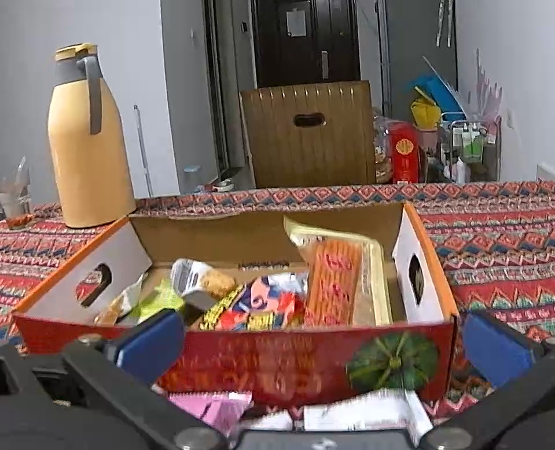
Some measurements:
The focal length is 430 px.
Which is nearer to us in this shot, the white packet at [359, 413] or the long orange packet at [336, 283]?
A) the long orange packet B) the white packet
B

Now find how far the spot at pixel [529, 289] is from the pink wrapper at [214, 408].
A) 12.3 inches B) 86.2 inches C) 23.5 inches D) 45.1 inches
A

Distance of the pink wrapper at [214, 408] from the lens?
A) 35.0 inches B) 18.4 inches C) 66.6 inches D) 9.7 inches
D

What's the z-distance of the spot at pixel [167, 318] from the camera?
A) 2.6 inches B) 4.8 inches
B

depth from camera for the spot at pixel [247, 401]
A) 19.4 inches B) 10.4 inches
B

Could you estimate how far the spot at pixel [389, 140] is from the camera?
A) 37.6 inches B) 143.3 inches C) 73.4 inches
C

